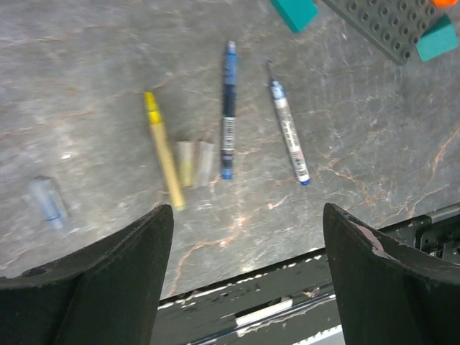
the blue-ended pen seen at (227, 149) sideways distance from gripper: left: 1.8 cm
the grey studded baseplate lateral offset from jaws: right: 14.0 cm
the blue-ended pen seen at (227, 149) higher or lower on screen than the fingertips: higher
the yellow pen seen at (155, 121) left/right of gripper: left
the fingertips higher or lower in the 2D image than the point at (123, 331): higher
